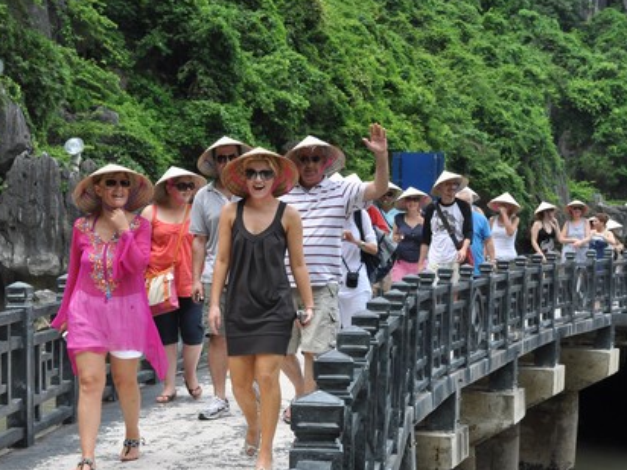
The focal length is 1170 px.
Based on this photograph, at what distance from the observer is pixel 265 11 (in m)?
29.3

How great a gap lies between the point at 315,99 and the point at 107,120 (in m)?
6.86

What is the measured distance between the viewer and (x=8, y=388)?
7164 millimetres

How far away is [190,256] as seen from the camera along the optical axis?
838 centimetres

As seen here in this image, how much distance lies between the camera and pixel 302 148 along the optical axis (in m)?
7.01

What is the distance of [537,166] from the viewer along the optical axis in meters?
43.4

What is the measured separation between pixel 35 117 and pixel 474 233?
1327 centimetres

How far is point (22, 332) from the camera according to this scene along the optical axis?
23.9 feet

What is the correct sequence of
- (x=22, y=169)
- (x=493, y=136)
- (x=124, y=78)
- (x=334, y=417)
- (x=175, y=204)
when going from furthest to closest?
(x=493, y=136), (x=124, y=78), (x=22, y=169), (x=175, y=204), (x=334, y=417)

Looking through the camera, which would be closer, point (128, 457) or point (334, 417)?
point (334, 417)

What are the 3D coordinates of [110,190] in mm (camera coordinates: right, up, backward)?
(-1090, 237, -6314)

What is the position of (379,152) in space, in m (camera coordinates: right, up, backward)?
(0.36, 0.44, -6.27)

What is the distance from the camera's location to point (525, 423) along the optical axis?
664 inches

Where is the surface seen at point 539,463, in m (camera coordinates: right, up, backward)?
(3.33, -3.37, -17.04)

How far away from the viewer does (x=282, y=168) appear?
6345 millimetres

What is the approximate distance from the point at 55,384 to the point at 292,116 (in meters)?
19.3

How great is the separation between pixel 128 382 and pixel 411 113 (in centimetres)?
3083

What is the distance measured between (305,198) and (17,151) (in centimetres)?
1510

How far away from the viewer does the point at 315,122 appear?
96.0ft

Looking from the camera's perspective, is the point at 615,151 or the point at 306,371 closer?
the point at 306,371

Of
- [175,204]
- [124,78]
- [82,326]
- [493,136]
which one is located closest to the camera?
[82,326]

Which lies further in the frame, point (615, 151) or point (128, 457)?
point (615, 151)

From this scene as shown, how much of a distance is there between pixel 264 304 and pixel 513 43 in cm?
4916
